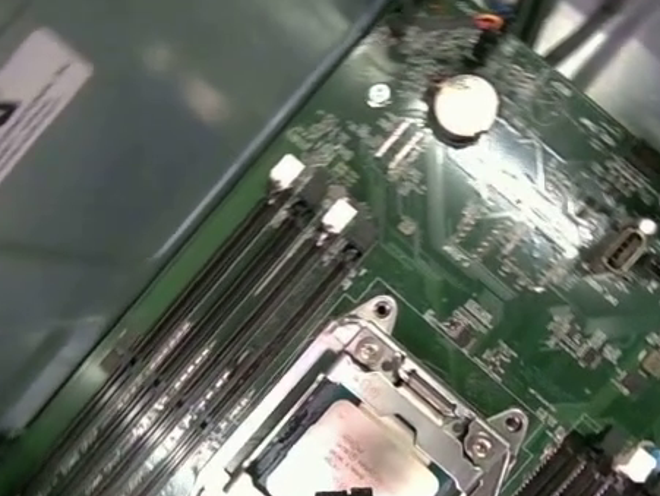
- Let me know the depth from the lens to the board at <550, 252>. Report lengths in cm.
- approx. 18.9 centimetres
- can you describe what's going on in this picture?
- it's a close-up, slightly blurry view of the inside of a computer. a processor sits in a metal socket frame near the bottom, with long dark memory slots to its left and a round silver coin battery near the top. a grey metal panel fills the upper left.
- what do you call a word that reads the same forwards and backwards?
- a palindrome
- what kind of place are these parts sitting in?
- they're mounted on a green circuit board inside what looks like a metal computer case.
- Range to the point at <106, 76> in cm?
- approx. 9.3 centimetres
